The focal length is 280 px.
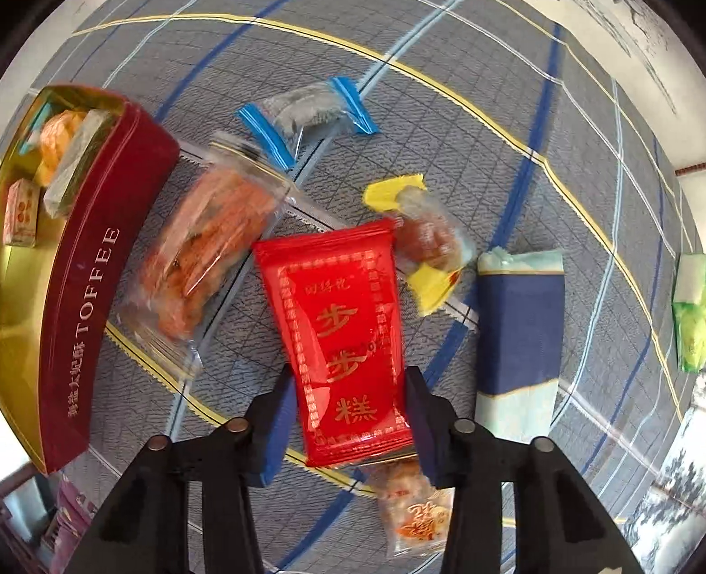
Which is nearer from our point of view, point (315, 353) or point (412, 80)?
point (315, 353)

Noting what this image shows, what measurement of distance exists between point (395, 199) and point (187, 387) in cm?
14.1

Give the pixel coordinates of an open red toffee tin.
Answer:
(92, 284)

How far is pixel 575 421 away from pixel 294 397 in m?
0.20

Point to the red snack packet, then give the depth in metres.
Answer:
(340, 334), 0.110 metres

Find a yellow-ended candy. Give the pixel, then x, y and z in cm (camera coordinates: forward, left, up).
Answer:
(426, 239), at (12.3, -3.3, 2.2)

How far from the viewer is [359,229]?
0.365 feet

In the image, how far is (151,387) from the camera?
4.65 inches

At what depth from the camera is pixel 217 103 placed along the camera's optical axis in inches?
4.84

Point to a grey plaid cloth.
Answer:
(466, 53)

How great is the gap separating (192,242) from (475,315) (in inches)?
5.43

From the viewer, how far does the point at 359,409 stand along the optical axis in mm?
110

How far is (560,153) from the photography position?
0.468 feet

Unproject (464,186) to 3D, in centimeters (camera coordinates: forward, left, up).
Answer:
(13.5, -5.9, 5.4)

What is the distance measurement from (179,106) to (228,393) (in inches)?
6.74

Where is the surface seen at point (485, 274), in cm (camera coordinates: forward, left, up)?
(12.6, -6.5, 0.7)

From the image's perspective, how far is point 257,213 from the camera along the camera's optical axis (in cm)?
11.0

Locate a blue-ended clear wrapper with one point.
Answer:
[304,114]

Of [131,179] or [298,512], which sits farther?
[298,512]

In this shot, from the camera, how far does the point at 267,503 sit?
12.2 cm

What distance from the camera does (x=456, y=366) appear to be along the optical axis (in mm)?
132

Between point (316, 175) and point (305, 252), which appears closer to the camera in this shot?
point (305, 252)
